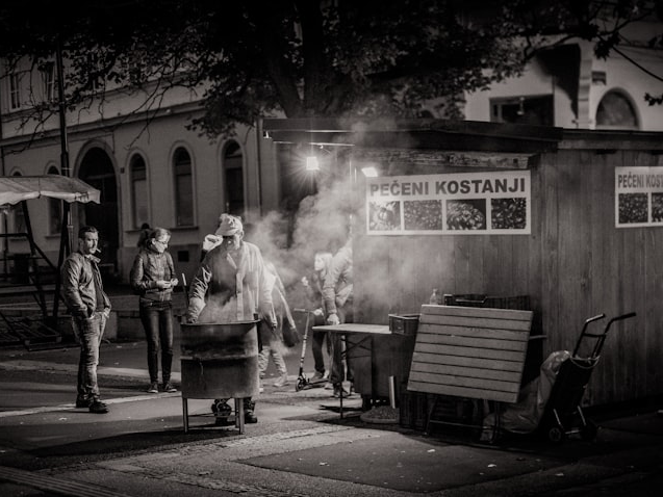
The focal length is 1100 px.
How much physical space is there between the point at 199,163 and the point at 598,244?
65.8 ft

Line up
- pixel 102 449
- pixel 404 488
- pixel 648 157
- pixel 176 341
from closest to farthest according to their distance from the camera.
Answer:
pixel 404 488 < pixel 102 449 < pixel 648 157 < pixel 176 341

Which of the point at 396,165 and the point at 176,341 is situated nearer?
the point at 396,165

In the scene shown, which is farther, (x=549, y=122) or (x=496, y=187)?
(x=549, y=122)

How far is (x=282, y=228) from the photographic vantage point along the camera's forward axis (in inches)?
932

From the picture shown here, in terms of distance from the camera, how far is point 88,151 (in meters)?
33.9

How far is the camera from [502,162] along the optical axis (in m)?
9.83

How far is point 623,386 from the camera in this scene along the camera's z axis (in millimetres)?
10487

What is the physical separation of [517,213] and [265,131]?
7.79 ft

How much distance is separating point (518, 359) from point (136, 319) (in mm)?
10161

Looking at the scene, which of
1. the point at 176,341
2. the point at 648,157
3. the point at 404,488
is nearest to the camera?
the point at 404,488

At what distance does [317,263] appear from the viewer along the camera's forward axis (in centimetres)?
1306

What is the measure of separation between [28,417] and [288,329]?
3.16 m

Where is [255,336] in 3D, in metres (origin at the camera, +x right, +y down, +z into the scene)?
(-0.66, 0.76, 9.55)

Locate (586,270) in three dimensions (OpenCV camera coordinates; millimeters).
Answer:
(2323, 204, 10156)

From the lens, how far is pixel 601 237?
10.3m

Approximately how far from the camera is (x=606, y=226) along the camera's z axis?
1037 centimetres

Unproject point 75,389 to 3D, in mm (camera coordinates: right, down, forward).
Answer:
(-2974, 1639, 12689)

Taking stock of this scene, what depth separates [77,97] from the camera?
17.3 metres

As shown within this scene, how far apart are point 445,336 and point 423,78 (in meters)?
10.8

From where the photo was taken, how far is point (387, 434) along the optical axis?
9.48 m

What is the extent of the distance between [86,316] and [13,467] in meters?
2.70

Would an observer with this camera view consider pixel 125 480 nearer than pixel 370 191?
Yes
